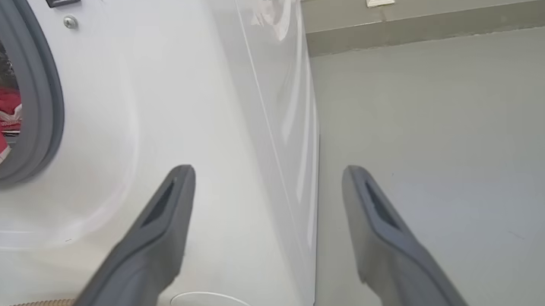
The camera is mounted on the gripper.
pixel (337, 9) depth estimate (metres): 0.973
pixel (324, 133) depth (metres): 0.741
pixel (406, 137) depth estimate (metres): 0.687
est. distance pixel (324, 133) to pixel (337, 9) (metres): 0.423
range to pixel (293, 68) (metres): 0.427
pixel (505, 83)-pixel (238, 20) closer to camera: pixel (238, 20)
